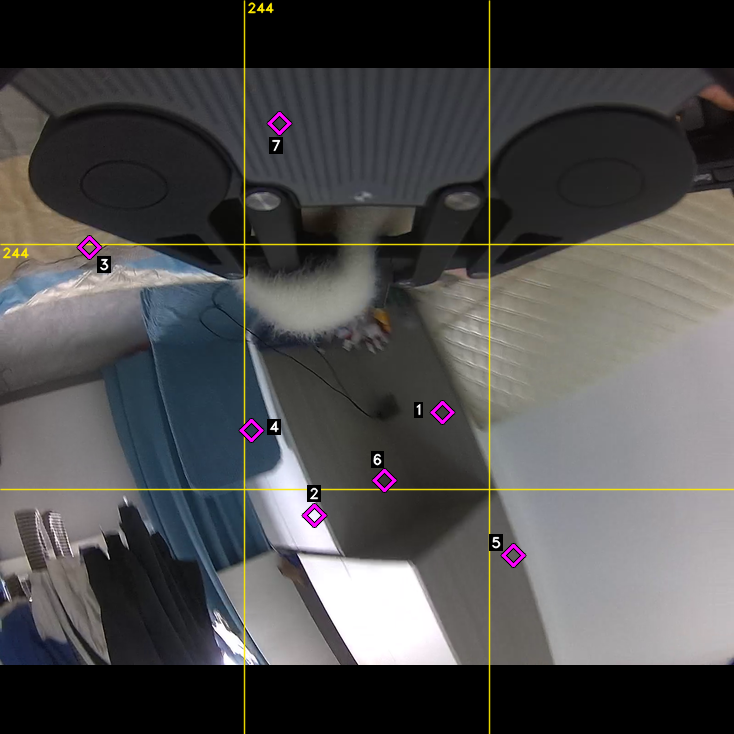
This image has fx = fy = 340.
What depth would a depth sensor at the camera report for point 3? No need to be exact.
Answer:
339 mm.
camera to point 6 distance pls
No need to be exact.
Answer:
1299 mm.
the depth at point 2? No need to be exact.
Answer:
1155 mm.
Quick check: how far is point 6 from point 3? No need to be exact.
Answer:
1221 mm.
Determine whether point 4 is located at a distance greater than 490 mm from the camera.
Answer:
Yes.
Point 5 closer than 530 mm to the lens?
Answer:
No.
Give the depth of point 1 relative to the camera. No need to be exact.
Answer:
1196 mm.
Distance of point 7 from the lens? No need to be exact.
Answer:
38 mm.
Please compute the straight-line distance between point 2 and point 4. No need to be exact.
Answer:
381 mm.
